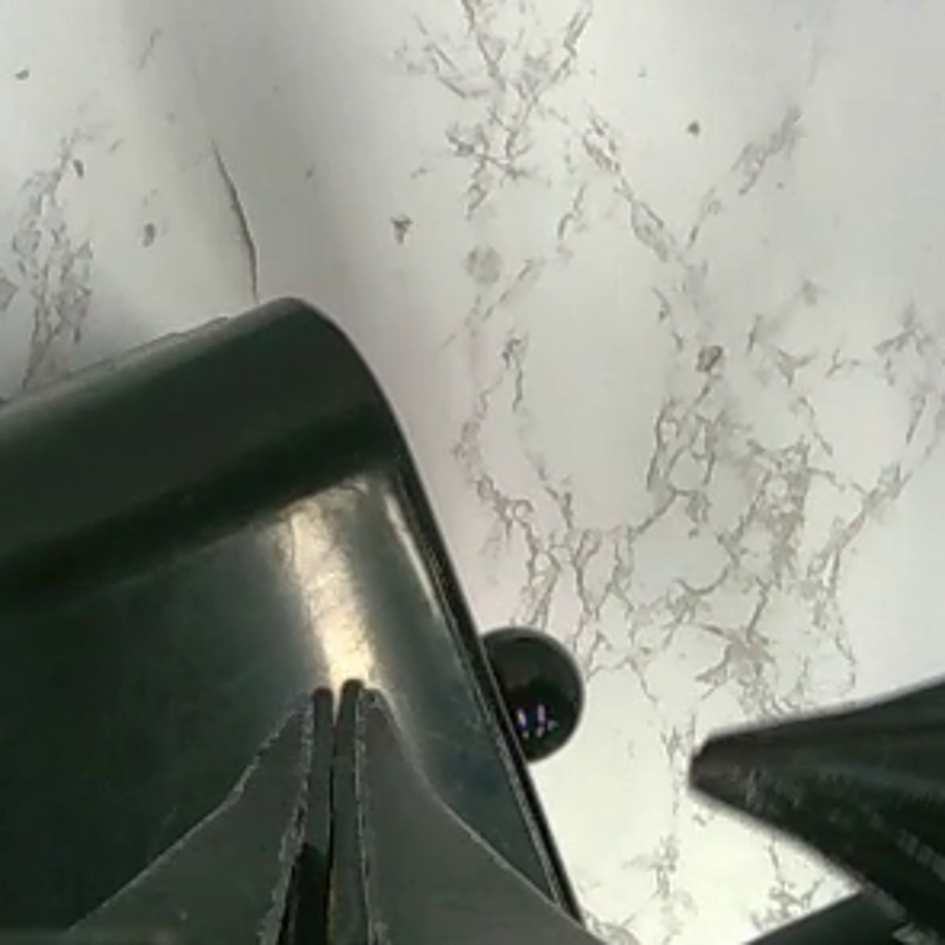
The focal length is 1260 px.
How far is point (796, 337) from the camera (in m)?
0.473
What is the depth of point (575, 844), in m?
0.467
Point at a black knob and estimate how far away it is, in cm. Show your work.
Location: (539, 680)
Endpoints: (522, 629), (560, 744)
Size in the image = √((560 − 522)² + (744 − 629)²) = 121 px
Physical size ≈ 2.7 cm
Depth = focal length × physical size / size in the image = 1260 × 2.7 / 121 = 28.1 cm
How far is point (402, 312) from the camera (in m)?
0.422
